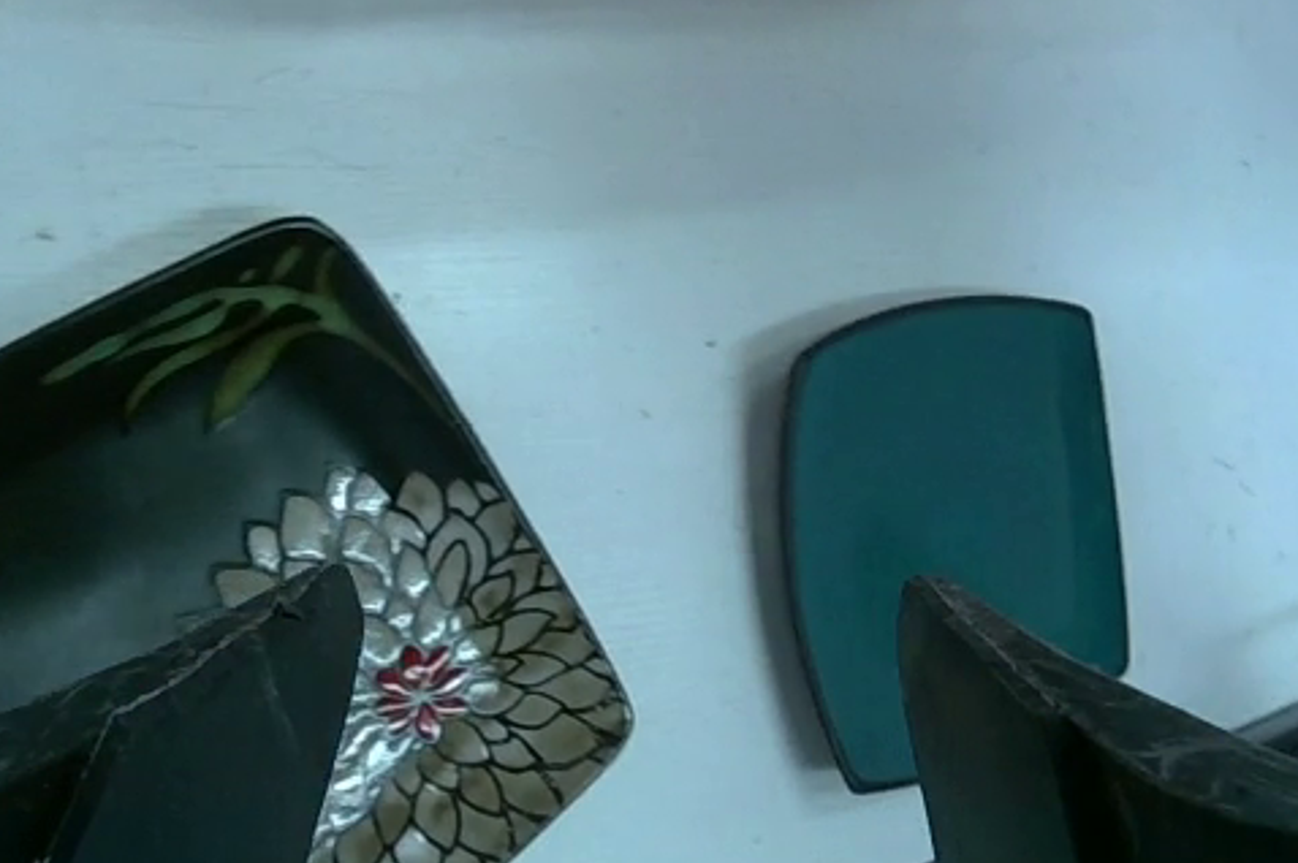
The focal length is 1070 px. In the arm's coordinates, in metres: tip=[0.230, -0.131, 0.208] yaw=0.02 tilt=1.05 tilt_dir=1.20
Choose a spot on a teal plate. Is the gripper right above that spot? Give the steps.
Teal plate: pixel (943, 419)
Where the gripper would land: (281, 558)
Gap right in the image: about 0.245 m
Gap up in the image: about 0.052 m
Image right, in the arm's axes = (cos(yaw), sin(yaw)) = (cos(0.02), sin(0.02)) = (1.000, 0.020)
Image up, in the arm's axes = (-sin(yaw), cos(yaw)) = (-0.020, 1.000)
Move = gap right * image right + gap up * image up = 0.245 * (1.000, 0.020) + 0.052 * (-0.020, 1.000) = (0.244, 0.057) m
New position = tip + move = (0.230, -0.131) + (0.244, 0.057) = (0.474, -0.074) m
Distance to move = sqrt(0.244^2 + 0.057^2) = 0.251 m
Lined up (within 0.02 m)? 0.251 >= 0.02, so no
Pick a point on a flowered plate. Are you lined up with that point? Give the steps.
Flowered plate: pixel (237, 424)
Where the gripper would land: (281, 558)
Gap right in the image: about -0.016 m
Gap up in the image: about 0.037 m
Image right, in the arm's axes = (cos(yaw), sin(yaw)) = (cos(0.02), sin(0.02)) = (1.000, 0.020)
Image up, in the arm's axes = (-sin(yaw), cos(yaw)) = (-0.020, 1.000)
Move = gap right * image right + gap up * image up = -0.016 * (1.000, 0.020) + 0.037 * (-0.020, 1.000) = (-0.017, 0.037) m
New position = tip + move = (0.230, -0.131) + (-0.017, 0.037) = (0.213, -0.094) m
Distance to move = sqrt((-0.017)^2 + 0.037^2) = 0.041 m
Lined up (within 0.02 m)? 0.041 >= 0.02, so no
